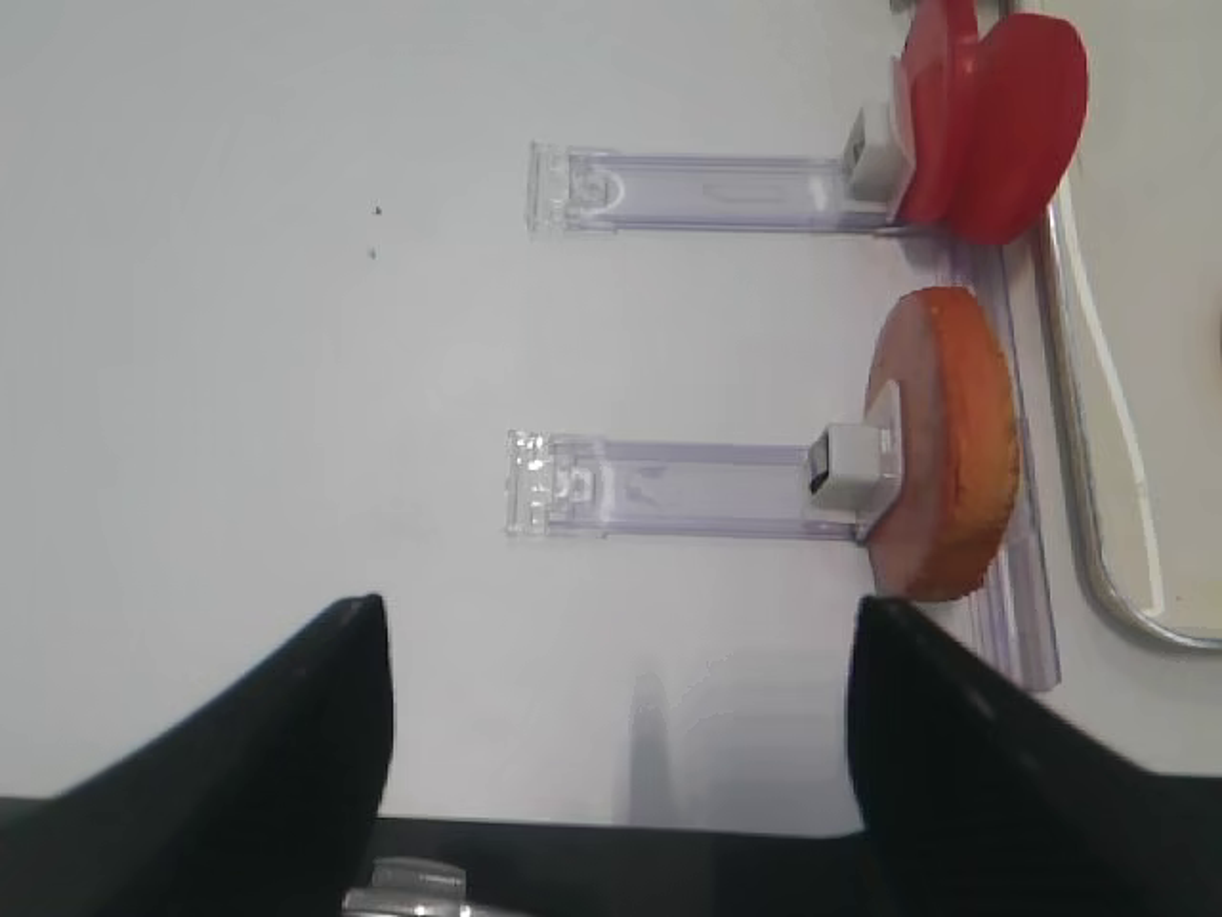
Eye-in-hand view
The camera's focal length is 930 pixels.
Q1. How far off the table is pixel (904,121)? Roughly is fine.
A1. It's 45 mm up.

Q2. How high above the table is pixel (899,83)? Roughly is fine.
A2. Its height is 44 mm.

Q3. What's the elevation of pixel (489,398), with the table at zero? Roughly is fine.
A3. Its height is 0 mm.

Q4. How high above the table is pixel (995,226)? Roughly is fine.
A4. It's 41 mm up.

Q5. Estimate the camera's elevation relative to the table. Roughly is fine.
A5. It's 325 mm up.

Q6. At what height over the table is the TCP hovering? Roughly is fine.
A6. I'd estimate 202 mm.

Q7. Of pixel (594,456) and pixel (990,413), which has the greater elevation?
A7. It's pixel (990,413).

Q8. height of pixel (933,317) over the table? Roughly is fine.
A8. It's 91 mm up.

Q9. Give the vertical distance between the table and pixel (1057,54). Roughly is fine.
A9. Its height is 82 mm.

